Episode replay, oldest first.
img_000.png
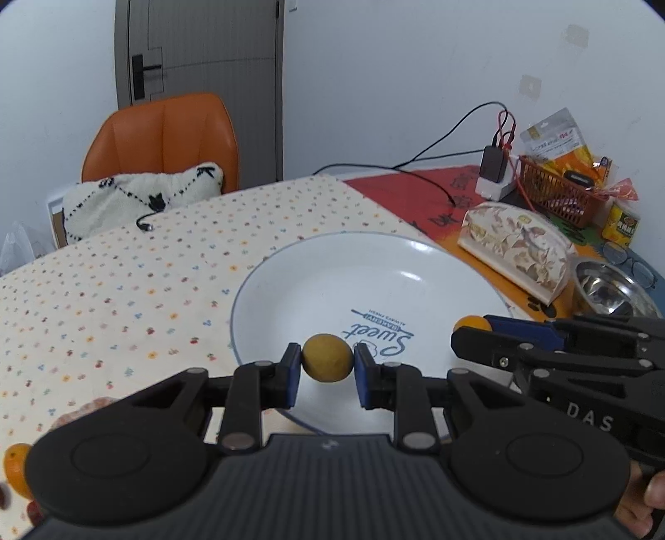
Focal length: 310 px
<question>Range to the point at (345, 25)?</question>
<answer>94.9 centimetres</answer>
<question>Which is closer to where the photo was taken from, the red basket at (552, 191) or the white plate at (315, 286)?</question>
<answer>the white plate</answer>
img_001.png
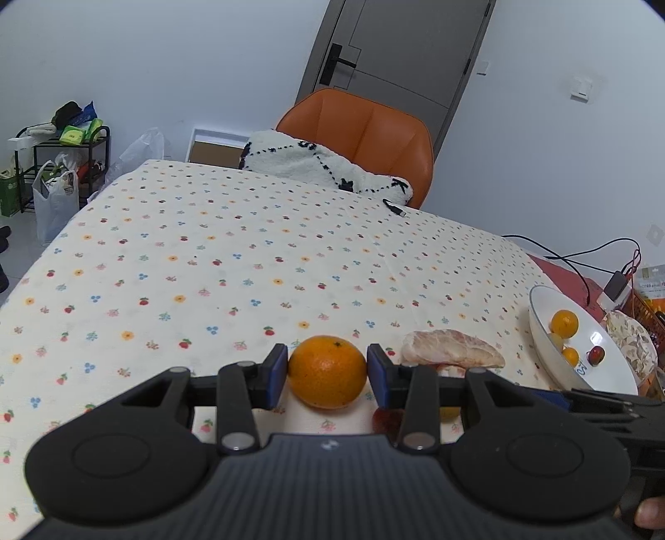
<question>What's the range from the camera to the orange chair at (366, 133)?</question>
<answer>88.8 centimetres</answer>
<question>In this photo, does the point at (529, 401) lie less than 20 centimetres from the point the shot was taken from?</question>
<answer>yes</answer>
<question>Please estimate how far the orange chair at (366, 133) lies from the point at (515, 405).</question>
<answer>95.2 centimetres</answer>
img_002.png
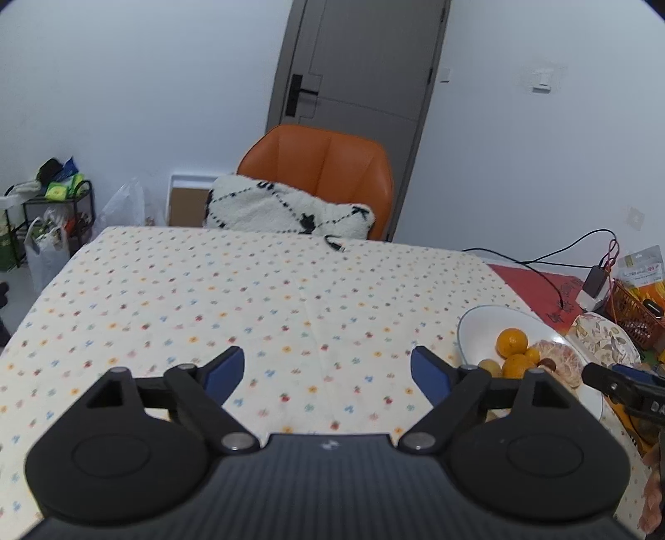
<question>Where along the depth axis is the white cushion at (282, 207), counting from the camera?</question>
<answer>83.4 centimetres</answer>
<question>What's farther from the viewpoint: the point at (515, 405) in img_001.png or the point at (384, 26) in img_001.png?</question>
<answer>the point at (384, 26) in img_001.png</answer>
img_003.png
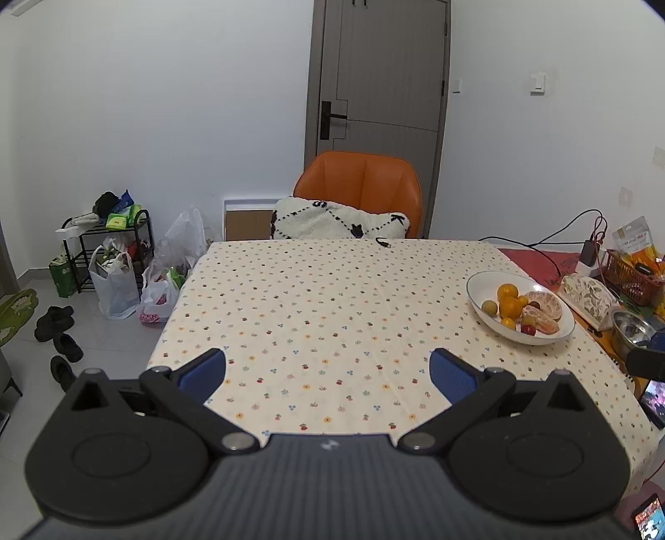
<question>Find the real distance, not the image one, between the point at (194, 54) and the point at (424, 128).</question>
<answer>152.8 centimetres</answer>
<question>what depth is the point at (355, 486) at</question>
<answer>4.7 centimetres</answer>
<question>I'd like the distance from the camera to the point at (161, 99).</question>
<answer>144.1 centimetres</answer>
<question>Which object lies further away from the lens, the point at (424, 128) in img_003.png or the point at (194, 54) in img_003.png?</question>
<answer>the point at (424, 128) in img_003.png</answer>
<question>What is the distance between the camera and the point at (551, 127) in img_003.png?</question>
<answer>92.5 centimetres</answer>
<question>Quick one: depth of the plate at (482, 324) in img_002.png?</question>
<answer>34.0 centimetres</answer>
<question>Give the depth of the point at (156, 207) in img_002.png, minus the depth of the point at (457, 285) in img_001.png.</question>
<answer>106.6 centimetres</answer>
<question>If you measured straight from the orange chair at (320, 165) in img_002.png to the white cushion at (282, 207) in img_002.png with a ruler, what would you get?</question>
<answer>21.7 centimetres</answer>
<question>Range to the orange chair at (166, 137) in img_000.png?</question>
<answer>73.1 centimetres</answer>
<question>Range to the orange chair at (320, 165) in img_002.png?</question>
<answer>94.0 centimetres</answer>
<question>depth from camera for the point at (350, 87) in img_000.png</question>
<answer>108.7 centimetres</answer>
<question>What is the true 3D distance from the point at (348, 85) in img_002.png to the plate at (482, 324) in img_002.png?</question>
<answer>157.0 centimetres</answer>
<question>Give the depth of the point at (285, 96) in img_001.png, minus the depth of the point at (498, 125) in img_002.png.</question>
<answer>33.7 centimetres</answer>
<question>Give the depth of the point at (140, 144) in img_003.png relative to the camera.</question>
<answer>154.0 centimetres</answer>
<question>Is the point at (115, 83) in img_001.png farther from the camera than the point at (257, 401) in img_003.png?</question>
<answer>yes</answer>
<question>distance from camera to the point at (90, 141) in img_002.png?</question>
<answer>123.6 centimetres</answer>
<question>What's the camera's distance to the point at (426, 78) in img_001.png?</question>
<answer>143.1 centimetres</answer>
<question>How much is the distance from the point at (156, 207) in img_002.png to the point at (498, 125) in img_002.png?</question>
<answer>170.2 centimetres</answer>
